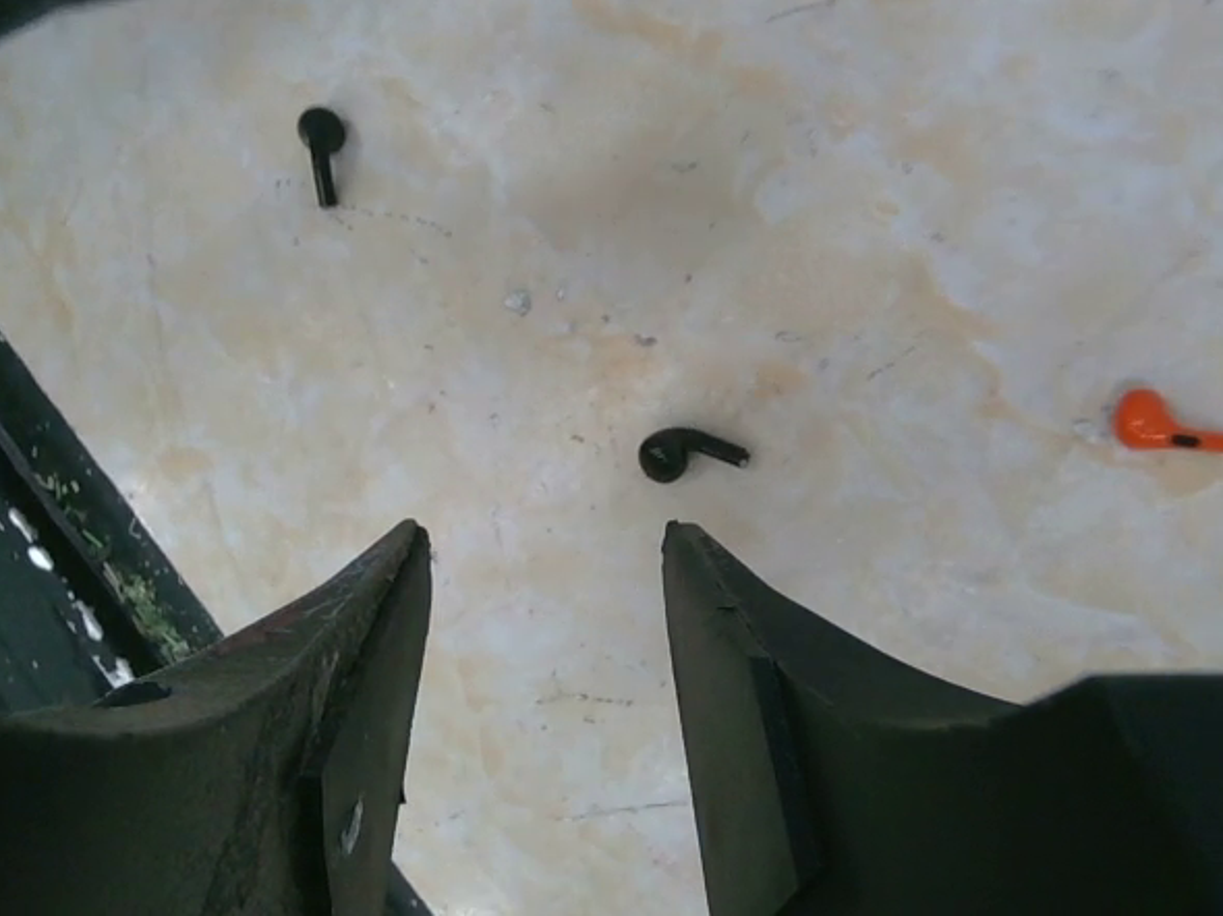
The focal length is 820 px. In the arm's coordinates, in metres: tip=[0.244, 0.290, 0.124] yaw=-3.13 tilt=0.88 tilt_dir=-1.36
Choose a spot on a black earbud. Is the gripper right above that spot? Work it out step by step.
Black earbud: at (666, 450)
Spot straight below the gripper: (637, 486)
Gap right in the picture ≈ 0.009 m
Gap up in the picture ≈ 0.012 m
Picture right, in the arm's axes = (cos(yaw), sin(yaw)) = (cos(-3.13), sin(-3.13)) = (-1.000, -0.012)
Picture up, in the arm's axes = (-sin(yaw), cos(yaw)) = (0.012, -1.000)
Move = gap right · picture right + gap up · picture up = 0.009 · (-1.000, -0.012) + 0.012 · (0.012, -1.000) = (-0.009, -0.012) m
New position = tip + move = (0.244, 0.290) + (-0.009, -0.012) = (0.235, 0.278) m
Length of the move = √((-0.009)² + (-0.012)²) = 0.015 m
Lined up (within 0.02 m)? 0.015 < 0.02, so yes
